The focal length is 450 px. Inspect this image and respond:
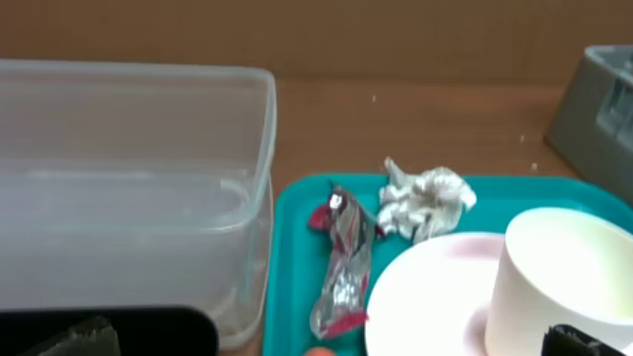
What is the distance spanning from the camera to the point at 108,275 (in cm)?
23.2

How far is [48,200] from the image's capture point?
378 millimetres

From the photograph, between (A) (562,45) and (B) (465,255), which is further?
(A) (562,45)

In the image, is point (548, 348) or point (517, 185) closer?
point (548, 348)

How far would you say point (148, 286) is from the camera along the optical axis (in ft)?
0.776

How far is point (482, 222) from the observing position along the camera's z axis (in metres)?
0.373

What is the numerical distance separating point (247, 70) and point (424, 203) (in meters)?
0.171

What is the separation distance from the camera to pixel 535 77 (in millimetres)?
624

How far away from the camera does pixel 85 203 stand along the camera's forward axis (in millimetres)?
377

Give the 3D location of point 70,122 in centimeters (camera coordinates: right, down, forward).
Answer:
(-20.4, -4.6, 37.5)

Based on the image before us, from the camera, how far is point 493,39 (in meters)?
0.591

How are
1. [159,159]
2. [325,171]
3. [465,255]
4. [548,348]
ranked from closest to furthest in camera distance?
1. [548,348]
2. [465,255]
3. [159,159]
4. [325,171]

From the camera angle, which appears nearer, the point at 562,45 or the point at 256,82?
the point at 256,82

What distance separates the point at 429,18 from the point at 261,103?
1.068 ft

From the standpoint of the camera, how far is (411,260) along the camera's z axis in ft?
1.001

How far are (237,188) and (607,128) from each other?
1.151 feet

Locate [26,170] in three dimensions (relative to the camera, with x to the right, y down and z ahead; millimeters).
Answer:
(-256, -7, 399)

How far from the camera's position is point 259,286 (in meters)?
0.301

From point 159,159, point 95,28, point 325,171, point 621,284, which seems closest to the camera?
point 621,284

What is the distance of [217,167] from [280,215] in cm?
8.9

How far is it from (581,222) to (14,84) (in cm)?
41.2

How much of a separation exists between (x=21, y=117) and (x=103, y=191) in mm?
86

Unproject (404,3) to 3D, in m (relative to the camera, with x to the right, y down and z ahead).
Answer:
(0.112, -0.221, 0.563)
